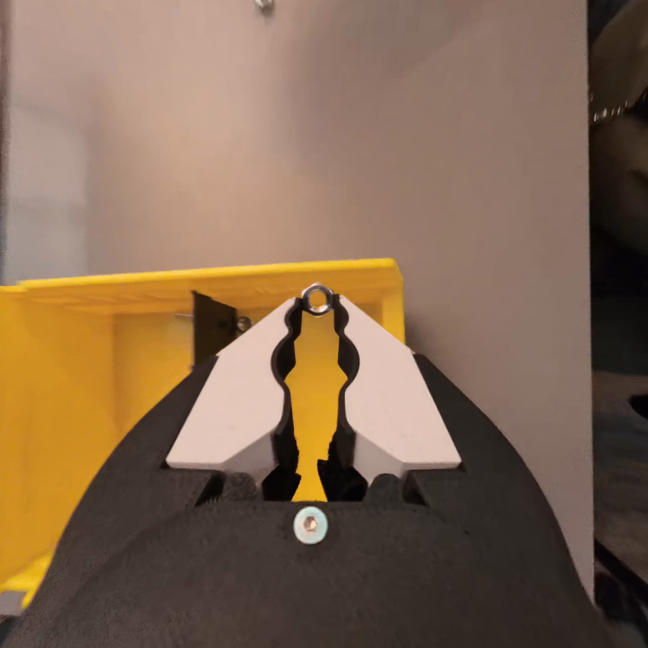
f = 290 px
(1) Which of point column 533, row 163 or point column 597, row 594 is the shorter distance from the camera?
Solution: point column 533, row 163
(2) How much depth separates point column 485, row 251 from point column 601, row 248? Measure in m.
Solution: around 0.103 meters
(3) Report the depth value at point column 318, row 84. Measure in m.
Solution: around 0.276 meters
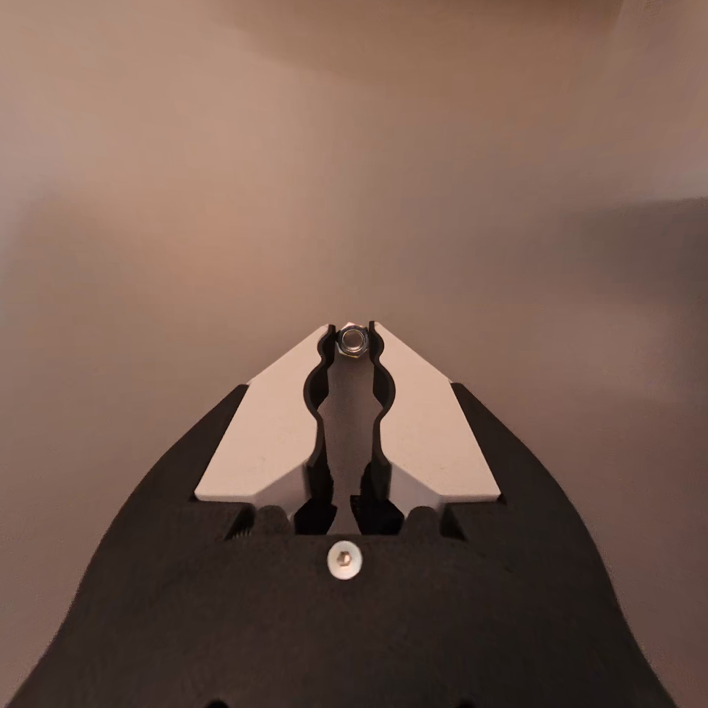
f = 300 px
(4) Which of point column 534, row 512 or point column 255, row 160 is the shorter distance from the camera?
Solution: point column 534, row 512
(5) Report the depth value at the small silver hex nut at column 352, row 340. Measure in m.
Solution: around 0.155 meters
